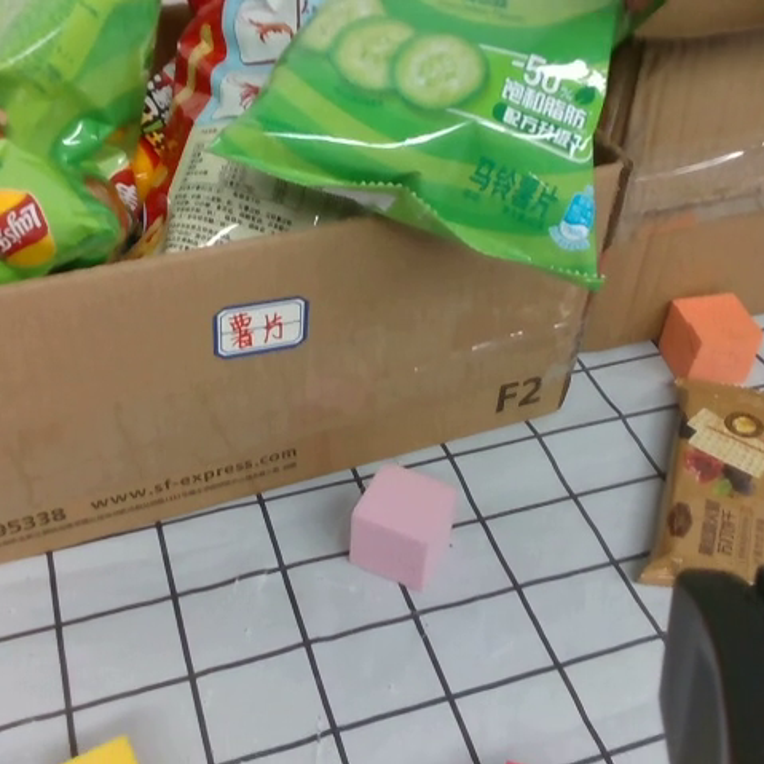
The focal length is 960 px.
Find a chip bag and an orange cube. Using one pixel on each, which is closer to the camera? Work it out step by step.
Chip bag: at (27, 195), depth ≈ 33.5 cm
Orange cube: at (712, 338), depth ≈ 50.7 cm
Depths: 33.5 < 50.7
Answer: chip bag
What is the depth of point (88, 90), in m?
0.39
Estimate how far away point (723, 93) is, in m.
0.44
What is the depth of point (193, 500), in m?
0.45
